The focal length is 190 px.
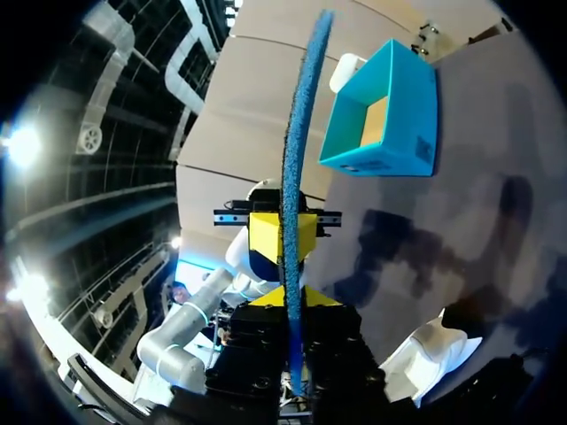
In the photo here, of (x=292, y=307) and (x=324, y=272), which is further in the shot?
(x=324, y=272)

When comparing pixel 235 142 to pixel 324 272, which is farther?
pixel 235 142

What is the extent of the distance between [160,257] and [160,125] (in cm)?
414.7

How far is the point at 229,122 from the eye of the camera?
150.8 centimetres

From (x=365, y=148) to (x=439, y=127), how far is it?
0.186 meters

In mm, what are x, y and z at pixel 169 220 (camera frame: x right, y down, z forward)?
(-4223, 106, 5202)

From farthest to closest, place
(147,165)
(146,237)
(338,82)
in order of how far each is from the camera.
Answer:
1. (146,237)
2. (147,165)
3. (338,82)

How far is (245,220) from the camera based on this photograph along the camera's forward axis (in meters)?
0.184

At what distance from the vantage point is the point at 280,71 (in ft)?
4.424

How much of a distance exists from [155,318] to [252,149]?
684.9cm

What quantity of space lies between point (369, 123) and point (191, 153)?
146.7cm

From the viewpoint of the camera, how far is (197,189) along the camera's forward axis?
1.530m

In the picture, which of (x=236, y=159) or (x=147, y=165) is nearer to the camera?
(x=236, y=159)

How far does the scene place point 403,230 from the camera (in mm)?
351

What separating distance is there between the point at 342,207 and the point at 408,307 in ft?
1.505

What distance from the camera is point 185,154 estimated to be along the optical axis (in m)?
1.381

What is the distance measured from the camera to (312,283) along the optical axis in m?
0.784

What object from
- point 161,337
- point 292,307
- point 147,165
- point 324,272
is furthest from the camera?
point 147,165

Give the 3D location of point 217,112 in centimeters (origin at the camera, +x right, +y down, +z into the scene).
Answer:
(-76.3, -102.6, 148.4)

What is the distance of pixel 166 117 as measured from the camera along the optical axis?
375.4cm

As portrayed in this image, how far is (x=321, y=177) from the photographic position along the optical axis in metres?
1.667

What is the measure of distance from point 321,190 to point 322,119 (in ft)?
2.327

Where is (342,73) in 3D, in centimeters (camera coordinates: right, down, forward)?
(40.2, -126.1, 122.9)
